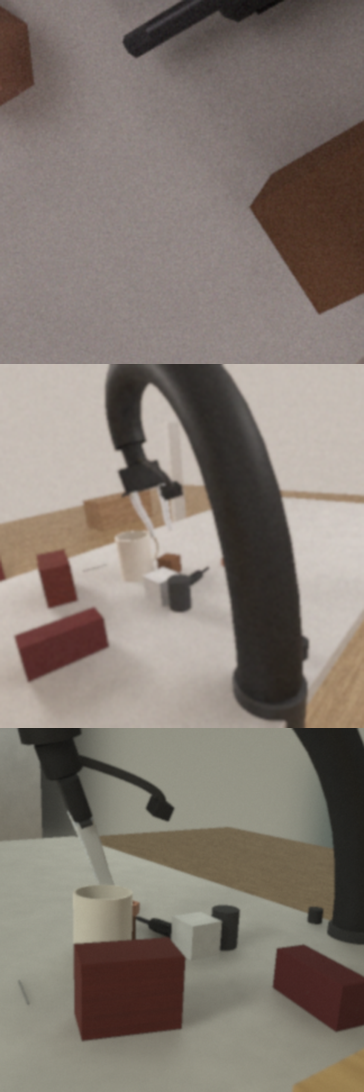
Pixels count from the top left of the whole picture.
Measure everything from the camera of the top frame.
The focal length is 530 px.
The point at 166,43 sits 19.9 centimetres from the camera.
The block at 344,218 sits 15.1 centimetres from the camera.
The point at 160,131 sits 20.9 centimetres from the camera.
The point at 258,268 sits 21.1 centimetres from the camera.
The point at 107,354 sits 24.6 centimetres from the camera.
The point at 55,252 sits 23.9 centimetres from the camera.
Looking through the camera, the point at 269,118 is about 19.4 centimetres away.
